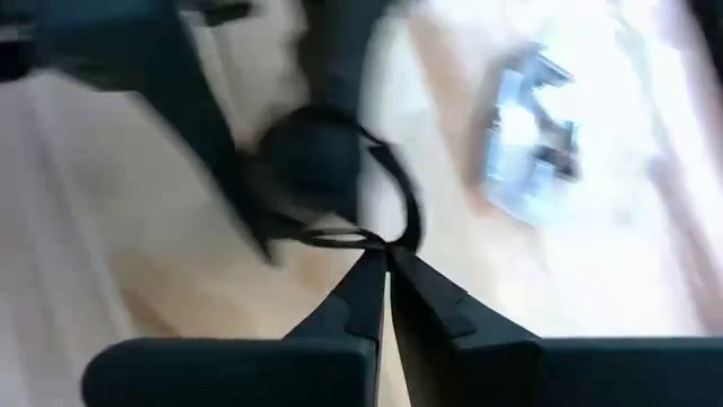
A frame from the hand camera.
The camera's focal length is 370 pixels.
Operator: please estimate depth for the cap at (314, 153)
Robot: Depth: 10.3 cm.
Operator: What depth would a depth sensor at the camera report for the spot at pixel (563, 382)?
Robot: That's 3.8 cm.
Operator: Between the spot at pixel (348, 36) and the spot at pixel (616, 199), which is nearer the lens?
Robot: I'd say the spot at pixel (348, 36).
Operator: Depth estimate for the spot at pixel (171, 89), please.
Robot: Maybe 9.0 cm.
Operator: If I'm looking through this camera, how far away is the spot at pixel (63, 126)?
Robot: 15.5 cm from the camera.
Operator: In the actual world, the spot at pixel (325, 89) is how far from the cap at (314, 153)?
Robot: About 2.0 cm, straight-line.
Operator: Pick the farther one: the spot at pixel (287, 317) or the spot at pixel (325, 89).
Robot: The spot at pixel (287, 317) is deeper.
